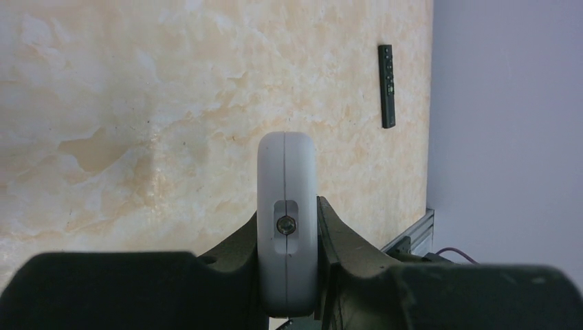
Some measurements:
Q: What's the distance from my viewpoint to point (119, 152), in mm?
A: 222 millimetres.
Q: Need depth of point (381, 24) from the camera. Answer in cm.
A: 53.7 centimetres.
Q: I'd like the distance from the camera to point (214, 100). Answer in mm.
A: 282 millimetres.
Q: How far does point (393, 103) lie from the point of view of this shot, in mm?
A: 572 millimetres.
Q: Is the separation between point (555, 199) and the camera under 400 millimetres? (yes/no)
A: No.
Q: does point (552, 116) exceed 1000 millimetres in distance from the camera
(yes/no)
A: No.
